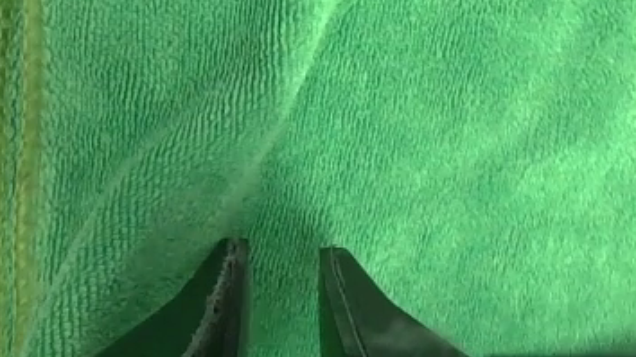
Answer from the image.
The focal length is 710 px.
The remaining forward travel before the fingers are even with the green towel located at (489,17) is 0.042 meters.
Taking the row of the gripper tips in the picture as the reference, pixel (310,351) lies below it.
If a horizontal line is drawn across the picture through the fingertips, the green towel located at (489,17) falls above it.
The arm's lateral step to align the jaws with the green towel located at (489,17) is 0.045 meters right.
